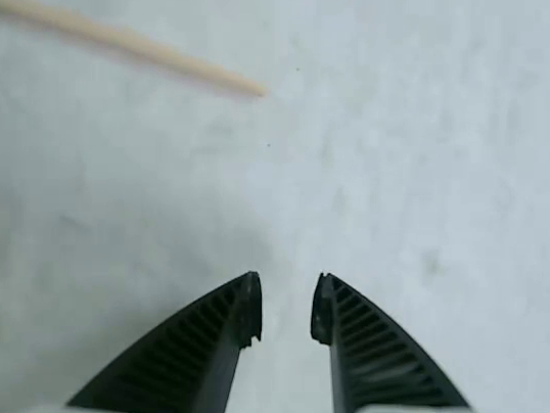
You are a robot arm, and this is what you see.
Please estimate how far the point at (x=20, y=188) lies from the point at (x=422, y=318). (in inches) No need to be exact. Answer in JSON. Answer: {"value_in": 6}
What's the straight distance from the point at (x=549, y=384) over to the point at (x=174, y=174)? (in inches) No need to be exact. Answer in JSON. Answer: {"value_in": 8}
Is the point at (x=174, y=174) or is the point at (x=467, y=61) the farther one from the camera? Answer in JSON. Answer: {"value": "point at (x=467, y=61)"}
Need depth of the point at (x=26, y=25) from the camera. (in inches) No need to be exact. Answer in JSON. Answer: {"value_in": 6}
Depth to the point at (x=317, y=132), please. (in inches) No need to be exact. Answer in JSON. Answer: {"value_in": 7}
